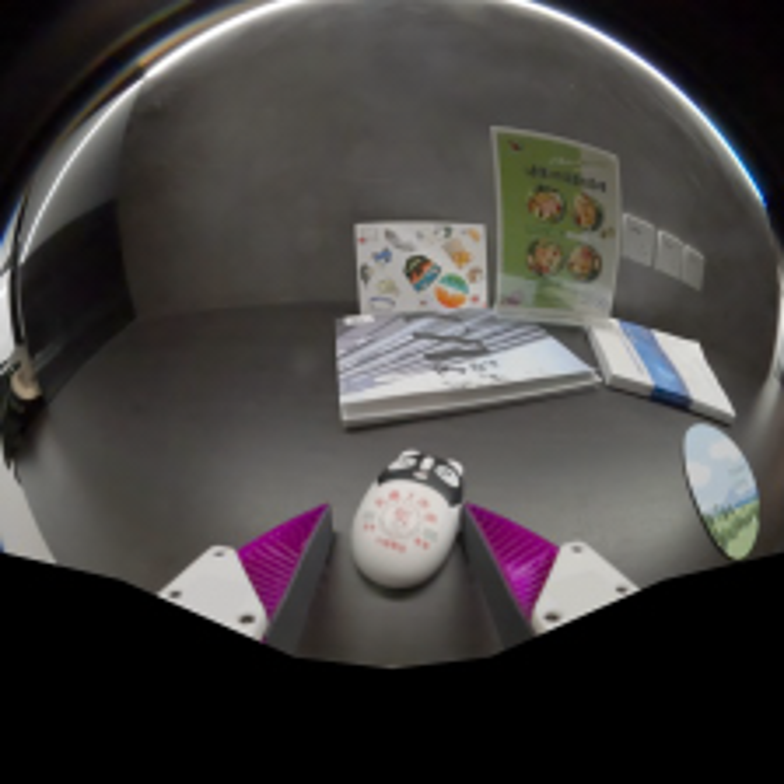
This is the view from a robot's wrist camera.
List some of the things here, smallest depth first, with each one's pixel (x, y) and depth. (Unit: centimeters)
1. white wall switch: [215, 586]; 7.1 cm
2. white panda computer mouse: [404, 530]; 15.7 cm
3. green menu sign: [558, 201]; 33.1 cm
4. white hardcover book: [432, 362]; 34.2 cm

